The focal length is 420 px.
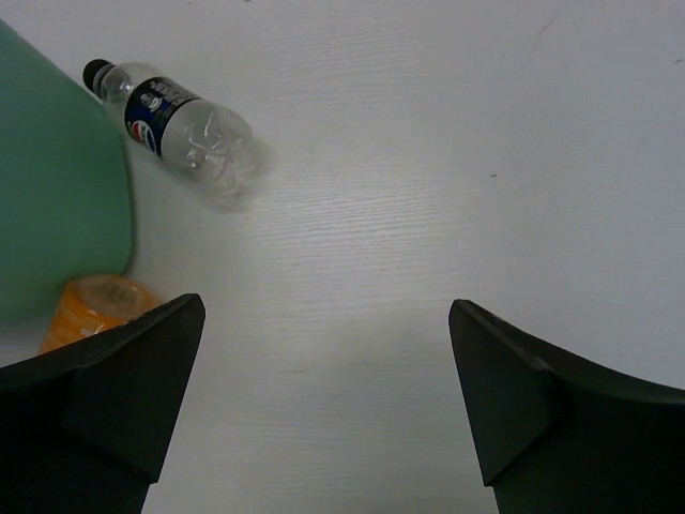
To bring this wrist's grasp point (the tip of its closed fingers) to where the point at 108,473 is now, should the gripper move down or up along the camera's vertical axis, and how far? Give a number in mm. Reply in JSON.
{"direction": "down", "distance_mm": 31}

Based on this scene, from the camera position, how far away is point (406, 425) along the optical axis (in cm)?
30.0

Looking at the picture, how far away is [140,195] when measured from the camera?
1.166ft

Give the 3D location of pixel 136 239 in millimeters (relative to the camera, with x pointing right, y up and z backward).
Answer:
(-173, 20, -350)

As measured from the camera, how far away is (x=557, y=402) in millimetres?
75

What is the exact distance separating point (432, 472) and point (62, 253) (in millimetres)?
293

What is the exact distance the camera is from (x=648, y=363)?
28.4 cm

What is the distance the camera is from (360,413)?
1.001ft

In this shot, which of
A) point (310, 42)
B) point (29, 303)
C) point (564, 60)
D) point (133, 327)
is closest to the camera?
point (133, 327)

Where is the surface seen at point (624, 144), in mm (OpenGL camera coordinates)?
(210, 89, -308)

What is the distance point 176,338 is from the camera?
0.129 meters

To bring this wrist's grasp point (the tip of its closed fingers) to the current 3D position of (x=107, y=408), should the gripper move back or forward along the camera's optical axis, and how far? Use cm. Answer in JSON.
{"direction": "back", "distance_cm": 5.7}

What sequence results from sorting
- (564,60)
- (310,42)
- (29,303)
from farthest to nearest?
(310,42)
(564,60)
(29,303)

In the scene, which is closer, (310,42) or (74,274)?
(74,274)

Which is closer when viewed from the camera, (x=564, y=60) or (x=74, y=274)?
(x=74, y=274)

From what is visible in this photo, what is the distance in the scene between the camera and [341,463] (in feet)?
0.990

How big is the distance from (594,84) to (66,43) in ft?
1.526

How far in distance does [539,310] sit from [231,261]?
236 mm

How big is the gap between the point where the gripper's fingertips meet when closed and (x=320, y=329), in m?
0.172

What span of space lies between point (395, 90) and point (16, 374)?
1.061 feet

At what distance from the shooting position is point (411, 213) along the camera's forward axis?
0.322 meters

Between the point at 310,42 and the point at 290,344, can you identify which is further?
the point at 310,42

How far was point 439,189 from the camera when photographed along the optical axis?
0.322 m

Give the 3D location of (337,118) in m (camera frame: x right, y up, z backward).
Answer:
(-0.004, 0.119, -0.342)

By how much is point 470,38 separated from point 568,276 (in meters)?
0.205

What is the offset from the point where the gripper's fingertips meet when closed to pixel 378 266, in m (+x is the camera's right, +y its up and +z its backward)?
(0.033, 0.015, -0.170)

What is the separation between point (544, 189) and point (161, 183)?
308 mm
